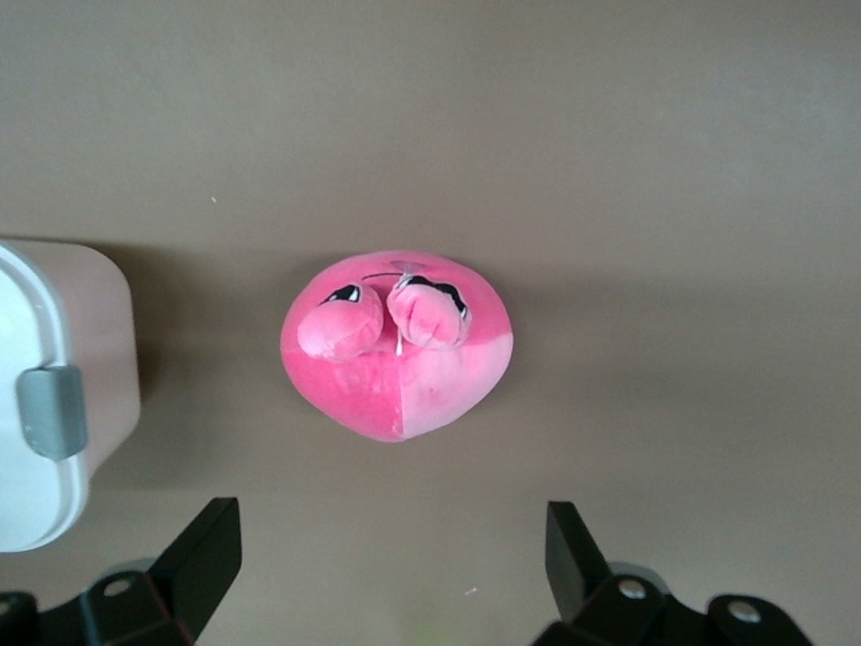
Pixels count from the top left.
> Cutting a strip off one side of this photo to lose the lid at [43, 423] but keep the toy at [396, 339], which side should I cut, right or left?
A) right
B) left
B
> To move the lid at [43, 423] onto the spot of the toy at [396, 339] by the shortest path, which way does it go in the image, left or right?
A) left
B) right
B
